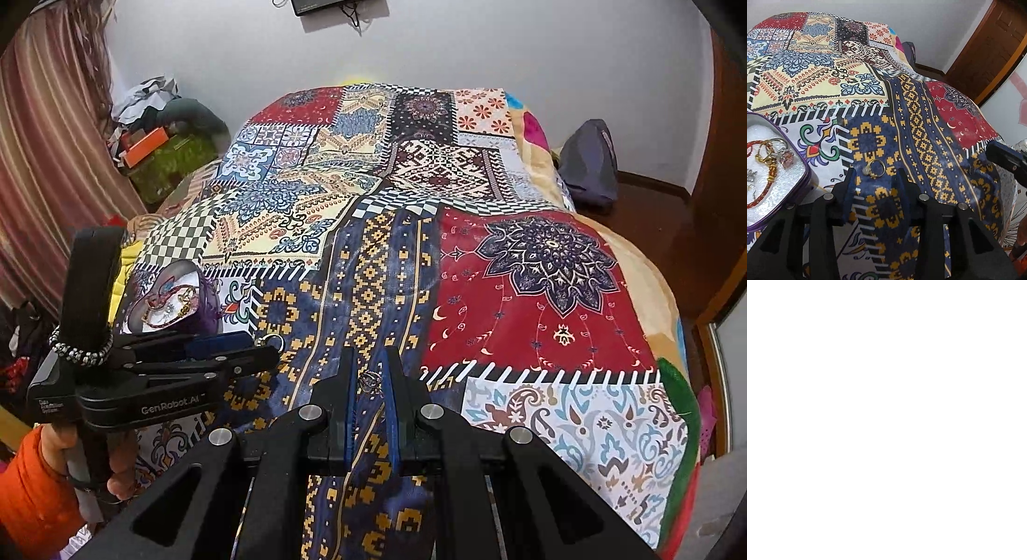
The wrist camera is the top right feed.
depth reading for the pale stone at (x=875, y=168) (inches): 5
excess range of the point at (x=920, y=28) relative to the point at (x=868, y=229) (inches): 39
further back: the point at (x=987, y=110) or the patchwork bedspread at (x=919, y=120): point at (x=987, y=110)
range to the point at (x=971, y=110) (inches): 8
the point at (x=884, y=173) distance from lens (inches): 5
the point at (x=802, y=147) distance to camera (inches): 4
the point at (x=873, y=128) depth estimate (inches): 6
